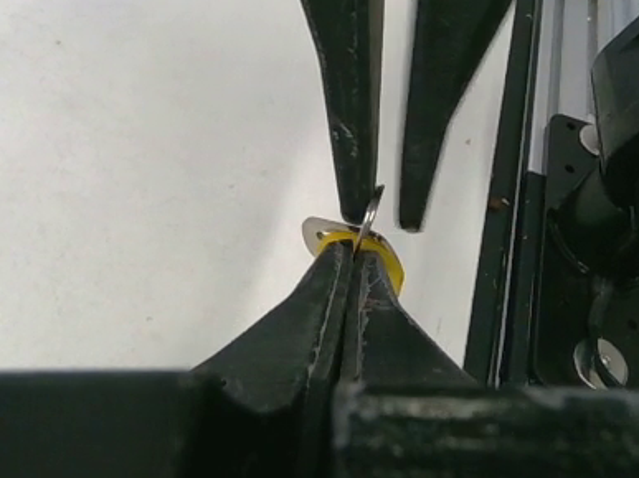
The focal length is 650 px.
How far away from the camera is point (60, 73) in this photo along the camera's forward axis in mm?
393

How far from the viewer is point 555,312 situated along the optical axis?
1.127 ft

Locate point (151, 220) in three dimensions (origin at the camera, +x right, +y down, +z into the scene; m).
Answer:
(-0.088, -0.011, 0.349)

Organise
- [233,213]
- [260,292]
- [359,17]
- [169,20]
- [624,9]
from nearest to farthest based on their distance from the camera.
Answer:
[359,17] → [260,292] → [233,213] → [169,20] → [624,9]

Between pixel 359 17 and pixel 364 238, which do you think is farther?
pixel 364 238

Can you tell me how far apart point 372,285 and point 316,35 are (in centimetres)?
4.9

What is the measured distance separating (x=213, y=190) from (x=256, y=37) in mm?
131

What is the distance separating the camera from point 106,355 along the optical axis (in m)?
0.31

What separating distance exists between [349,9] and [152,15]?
0.35 metres

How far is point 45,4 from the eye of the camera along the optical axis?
0.42 meters

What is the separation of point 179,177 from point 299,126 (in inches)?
3.18

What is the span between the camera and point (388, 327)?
3.82 inches

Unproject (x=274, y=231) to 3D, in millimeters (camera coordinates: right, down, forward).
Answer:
(-23, -5, 356)

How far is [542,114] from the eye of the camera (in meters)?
0.43

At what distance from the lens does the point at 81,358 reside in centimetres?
30.7

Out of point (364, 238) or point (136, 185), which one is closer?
point (364, 238)

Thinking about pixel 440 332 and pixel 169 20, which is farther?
pixel 169 20

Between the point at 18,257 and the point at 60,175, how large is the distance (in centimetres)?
5.2

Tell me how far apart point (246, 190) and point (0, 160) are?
12.9 centimetres

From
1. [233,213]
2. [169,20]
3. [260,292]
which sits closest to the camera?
[260,292]

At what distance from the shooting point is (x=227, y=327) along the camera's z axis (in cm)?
32.3

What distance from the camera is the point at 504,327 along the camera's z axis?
347mm

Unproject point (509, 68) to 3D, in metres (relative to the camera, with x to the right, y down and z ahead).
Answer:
(0.140, -0.126, 0.462)
